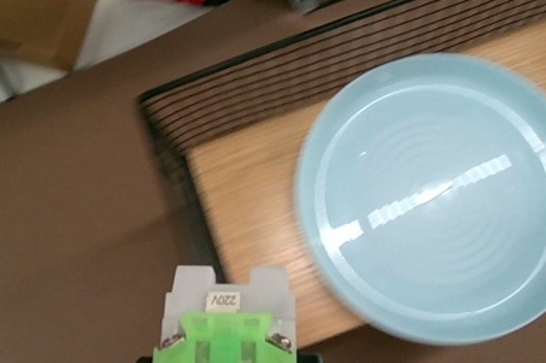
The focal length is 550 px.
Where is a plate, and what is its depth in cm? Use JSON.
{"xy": [447, 193], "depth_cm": 36.0}
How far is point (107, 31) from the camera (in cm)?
58.8
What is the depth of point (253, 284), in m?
0.16
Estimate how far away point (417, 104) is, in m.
0.37
